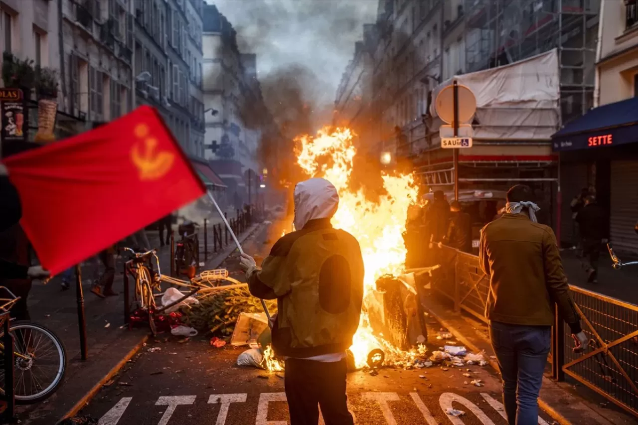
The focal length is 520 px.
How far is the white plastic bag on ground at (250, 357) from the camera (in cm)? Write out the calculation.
Opposite edges: (237, 358), (263, 358)
True size: about 31.2 cm
Size in the image = 263 - 237 = 26 px
Distance from the camera = focal length * true size / size in the image = 520 * 31.2 / 26 = 624.0 cm
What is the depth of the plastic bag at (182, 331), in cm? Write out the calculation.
Opposite edges: (171, 329), (198, 332)
True size: about 39.4 cm
Size in the image = sqrt((198 - 171)^2 + (332 - 329)^2) = 27 px
Distance from the camera = focal length * true size / size in the image = 520 * 39.4 / 27 = 758.8 cm
